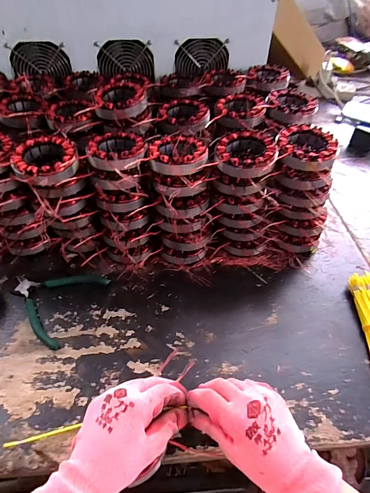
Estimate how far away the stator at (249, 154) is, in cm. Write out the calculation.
Endpoints: (214, 153), (278, 153)
Actual size ≈ 9.3 cm
Size in the image = 278 - 214 = 64 px
Focal length ≈ 320 px
Depth = focal length × actual size / size in the image = 320 × 9.3 / 64 = 46.5 cm
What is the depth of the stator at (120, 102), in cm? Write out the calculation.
Endpoints: (94, 99), (147, 99)
Actual size ≈ 8.8 cm
Size in the image = 147 - 94 = 53 px
Depth = focal length × actual size / size in the image = 320 × 8.8 / 53 = 53.1 cm
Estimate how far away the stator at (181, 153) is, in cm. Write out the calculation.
Endpoints: (148, 154), (208, 154)
Actual size ≈ 8.8 cm
Size in the image = 208 - 148 = 60 px
Depth = focal length × actual size / size in the image = 320 × 8.8 / 60 = 46.9 cm
